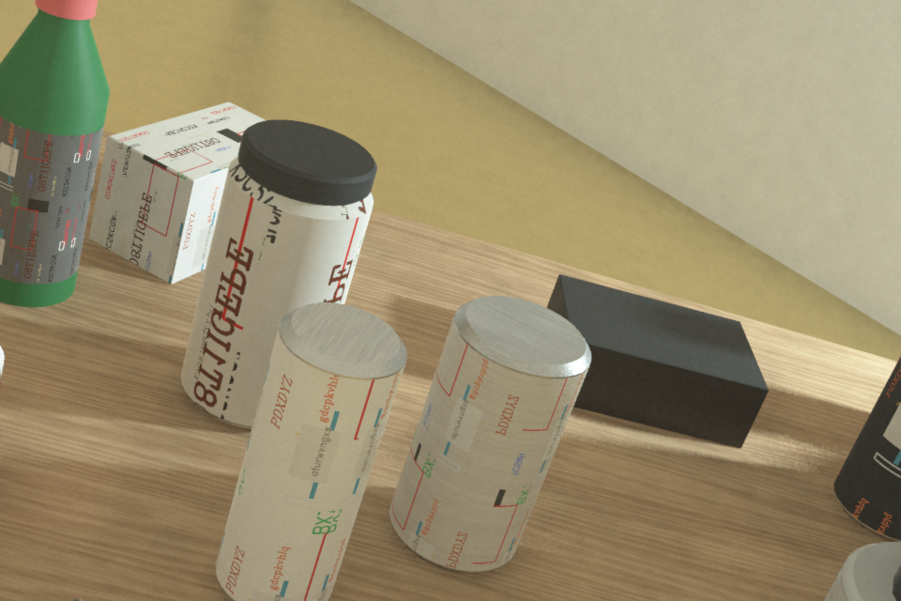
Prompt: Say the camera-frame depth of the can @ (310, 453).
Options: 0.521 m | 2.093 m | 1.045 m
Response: 0.521 m

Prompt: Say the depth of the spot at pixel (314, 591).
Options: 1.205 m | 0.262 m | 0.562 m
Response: 0.562 m

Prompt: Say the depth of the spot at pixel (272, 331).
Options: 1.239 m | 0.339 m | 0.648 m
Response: 0.648 m

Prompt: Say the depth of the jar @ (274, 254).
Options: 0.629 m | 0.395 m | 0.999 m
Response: 0.629 m

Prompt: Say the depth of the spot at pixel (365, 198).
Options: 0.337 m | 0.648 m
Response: 0.648 m

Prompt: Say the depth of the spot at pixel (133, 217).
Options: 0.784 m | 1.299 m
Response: 0.784 m

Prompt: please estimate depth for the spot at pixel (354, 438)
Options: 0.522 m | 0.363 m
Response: 0.522 m

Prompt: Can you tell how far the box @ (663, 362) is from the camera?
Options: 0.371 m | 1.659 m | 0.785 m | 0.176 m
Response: 0.785 m

